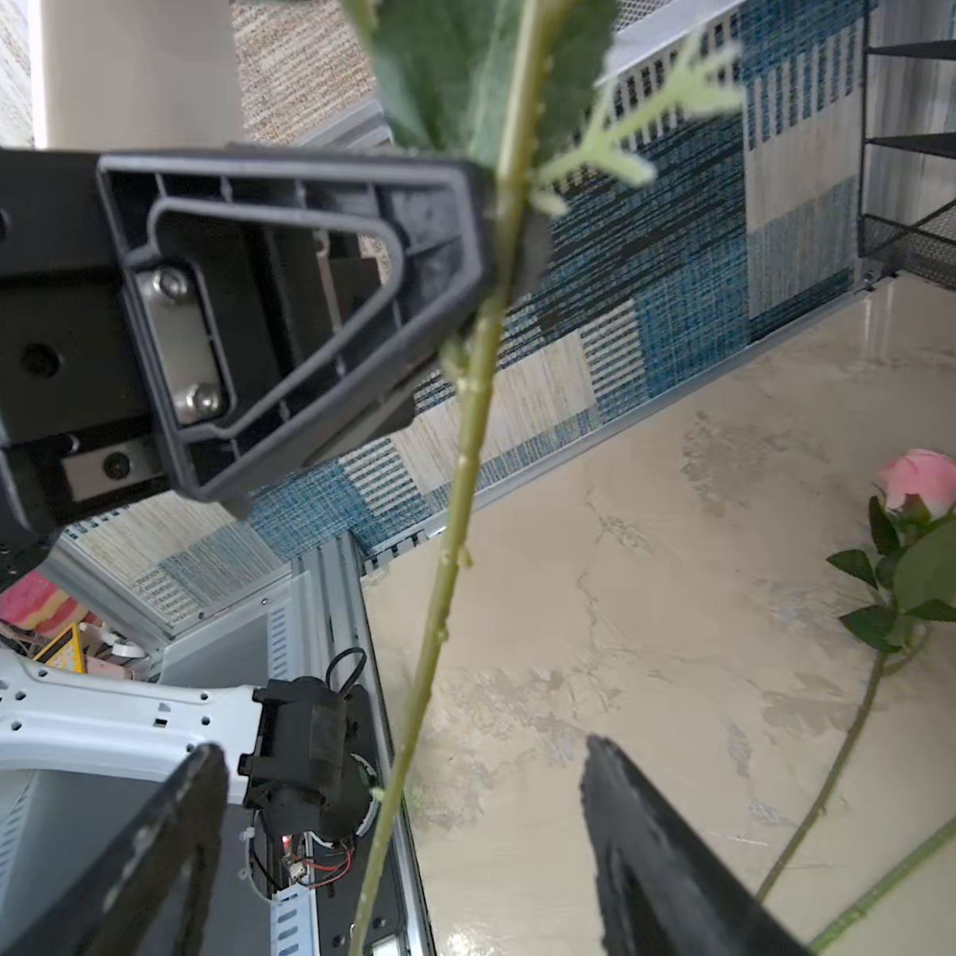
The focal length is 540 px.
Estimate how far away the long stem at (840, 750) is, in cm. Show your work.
Physical span ≈ 17.8 cm
Edge pixels: (770, 890), (889, 654)
Span in pixels = sqrt((889 - 770)^2 + (890 - 654)^2) = 264 px
Depth = focal length * physical span / span in pixels = 540 * 17.8 / 264 = 36.4 cm
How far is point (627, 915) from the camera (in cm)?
8.1
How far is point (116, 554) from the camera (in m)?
0.68
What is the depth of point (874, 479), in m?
0.48
